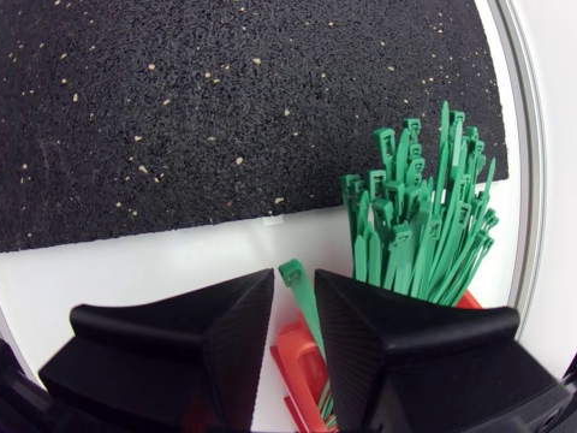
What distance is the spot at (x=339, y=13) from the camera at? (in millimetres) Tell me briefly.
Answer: 176 mm from the camera.
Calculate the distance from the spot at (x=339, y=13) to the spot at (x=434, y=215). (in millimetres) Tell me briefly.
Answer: roughly 178 mm
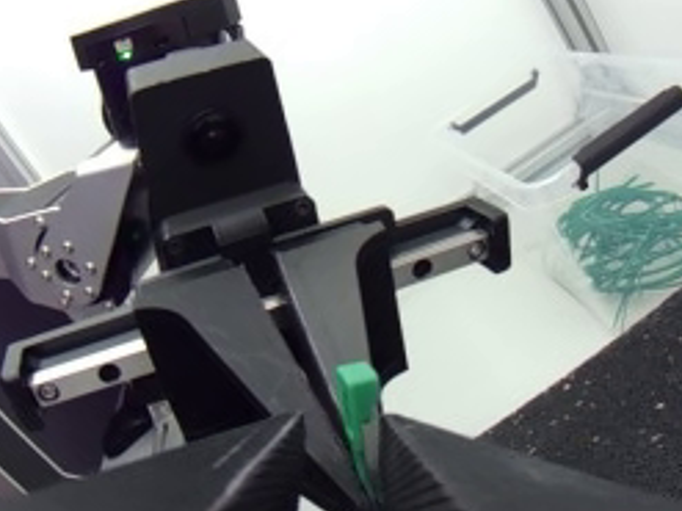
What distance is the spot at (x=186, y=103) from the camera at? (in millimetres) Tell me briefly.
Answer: 175 mm from the camera.
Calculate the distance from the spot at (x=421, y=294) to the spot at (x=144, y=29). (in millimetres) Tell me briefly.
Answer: roughly 601 mm
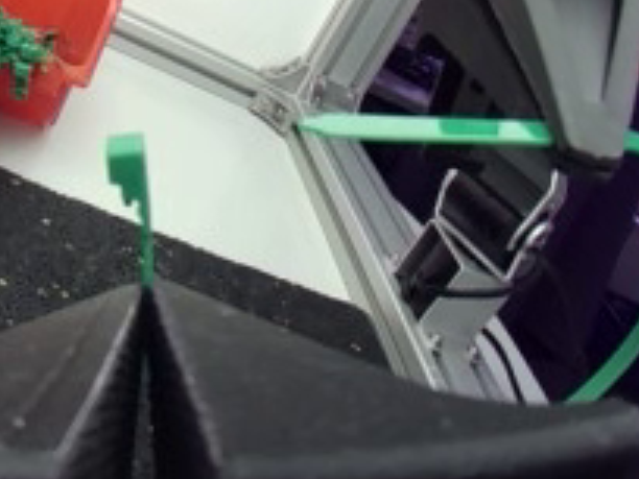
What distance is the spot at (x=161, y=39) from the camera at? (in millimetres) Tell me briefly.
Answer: 748 mm from the camera.
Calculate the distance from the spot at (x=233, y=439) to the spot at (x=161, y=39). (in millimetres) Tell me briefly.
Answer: roughly 757 mm
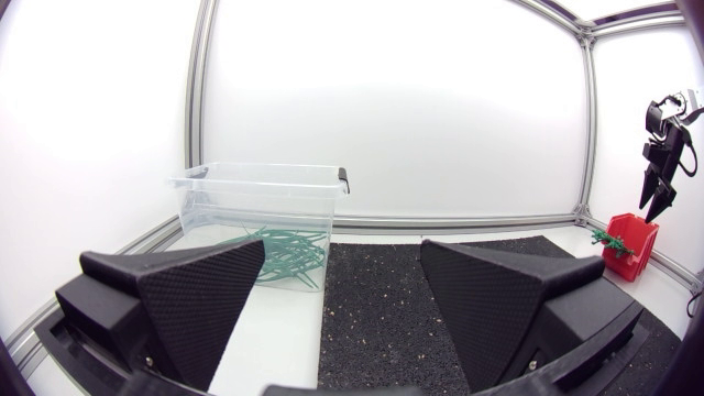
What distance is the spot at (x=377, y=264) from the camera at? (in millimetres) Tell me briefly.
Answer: 436 mm from the camera.
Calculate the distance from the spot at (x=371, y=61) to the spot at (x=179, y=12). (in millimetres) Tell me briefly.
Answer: roughly 507 mm
